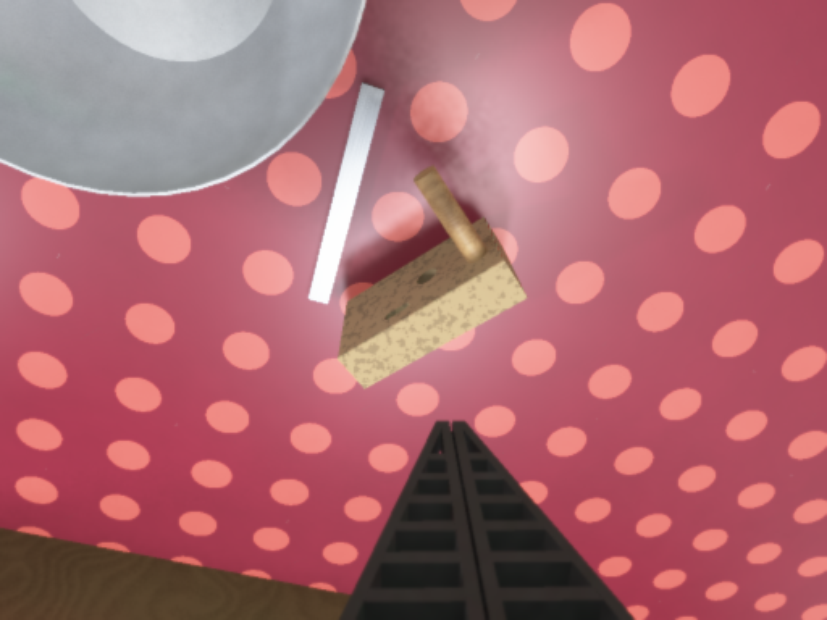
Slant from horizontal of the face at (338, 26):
64 deg
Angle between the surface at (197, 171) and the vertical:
10 deg
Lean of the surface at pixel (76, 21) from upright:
51 deg
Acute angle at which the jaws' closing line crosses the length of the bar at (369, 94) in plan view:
73 deg
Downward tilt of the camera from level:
60 deg
